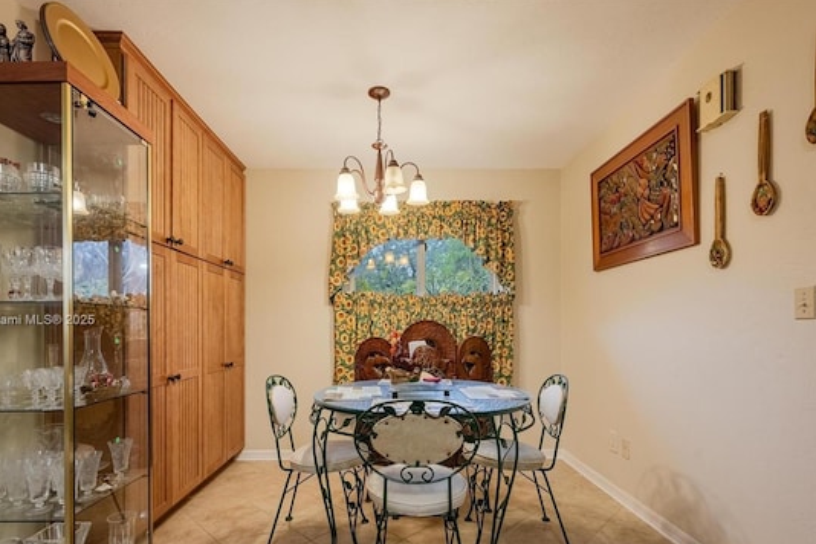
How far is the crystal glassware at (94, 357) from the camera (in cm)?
172.2
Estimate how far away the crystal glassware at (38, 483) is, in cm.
157.8
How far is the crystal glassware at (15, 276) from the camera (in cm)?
159.5
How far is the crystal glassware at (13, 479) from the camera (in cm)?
159.9
